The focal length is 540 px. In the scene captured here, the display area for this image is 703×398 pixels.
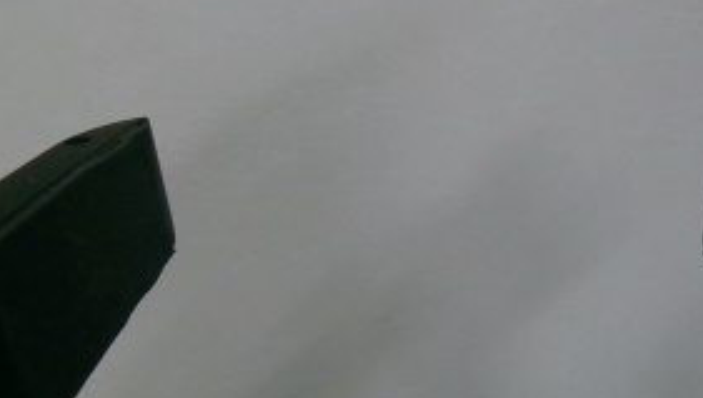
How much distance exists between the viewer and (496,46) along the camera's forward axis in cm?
19.5

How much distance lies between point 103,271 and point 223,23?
0.503ft

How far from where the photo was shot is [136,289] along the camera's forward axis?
8.2cm

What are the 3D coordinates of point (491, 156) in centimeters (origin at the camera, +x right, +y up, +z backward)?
(4.7, 1.4, -17.7)

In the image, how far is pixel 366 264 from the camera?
16.6 cm

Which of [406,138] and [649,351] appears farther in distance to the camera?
[406,138]

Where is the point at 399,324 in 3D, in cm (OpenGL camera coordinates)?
(1.4, -3.6, -15.8)

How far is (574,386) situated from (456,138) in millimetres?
85

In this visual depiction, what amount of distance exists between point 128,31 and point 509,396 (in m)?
0.183

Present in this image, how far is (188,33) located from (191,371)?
0.398 feet

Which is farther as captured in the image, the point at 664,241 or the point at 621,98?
the point at 621,98

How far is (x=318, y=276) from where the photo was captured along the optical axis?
16.5 cm

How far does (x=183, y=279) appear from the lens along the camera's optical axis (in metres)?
0.168

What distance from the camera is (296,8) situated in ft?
0.685

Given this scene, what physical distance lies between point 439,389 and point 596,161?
0.296 ft

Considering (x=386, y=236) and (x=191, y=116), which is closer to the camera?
(x=386, y=236)

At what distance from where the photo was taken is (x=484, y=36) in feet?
0.649

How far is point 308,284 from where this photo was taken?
0.165 meters

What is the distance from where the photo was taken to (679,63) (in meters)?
0.186

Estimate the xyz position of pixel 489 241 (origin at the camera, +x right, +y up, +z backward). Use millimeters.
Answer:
(43, -13, -165)

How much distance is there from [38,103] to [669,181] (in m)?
0.216
